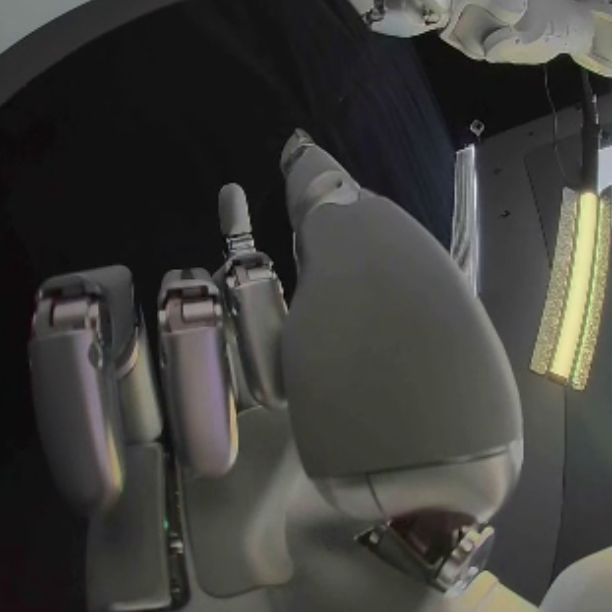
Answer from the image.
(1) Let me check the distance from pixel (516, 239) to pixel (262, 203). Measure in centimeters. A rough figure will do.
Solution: About 194 centimeters, straight-line.
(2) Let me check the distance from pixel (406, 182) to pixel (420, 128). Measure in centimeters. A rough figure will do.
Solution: About 68 centimeters, straight-line.
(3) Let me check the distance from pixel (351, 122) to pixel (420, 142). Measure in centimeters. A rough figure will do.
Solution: About 98 centimeters, straight-line.
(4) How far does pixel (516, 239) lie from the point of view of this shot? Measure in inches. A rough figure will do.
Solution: I'd estimate 63 inches.
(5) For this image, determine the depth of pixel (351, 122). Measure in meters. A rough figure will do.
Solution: About 1.00 meters.
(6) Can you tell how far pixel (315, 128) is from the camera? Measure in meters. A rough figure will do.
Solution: 0.82 meters, roughly.
